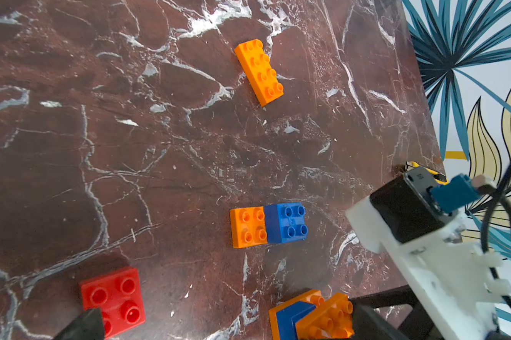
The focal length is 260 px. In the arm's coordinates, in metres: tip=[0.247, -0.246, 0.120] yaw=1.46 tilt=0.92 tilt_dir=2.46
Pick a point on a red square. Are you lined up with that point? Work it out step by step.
Red square: at (115, 297)
Going straight down, the gripper lands at: (137, 286)
Gap right in the image ≈ -0.019 m
Gap up in the image ≈ -0.003 m
Image right, in the arm's axes = (cos(yaw), sin(yaw)) = (cos(1.46), sin(1.46)) = (0.111, 0.994)
Image up, in the arm's axes = (-sin(yaw), cos(yaw)) = (-0.994, 0.111)
Move = gap right · image right + gap up · image up = -0.019 · (0.111, 0.994) + (-0.003) · (-0.994, 0.111) = (0.001, -0.019) m
Target = tip + move = (0.247, -0.246) + (0.001, -0.019) = (0.248, -0.265) m
Distance to move = √(0.001² + (-0.019)²) = 0.019 m
Lined up (within 0.02 m)? 0.019 < 0.02, so yes
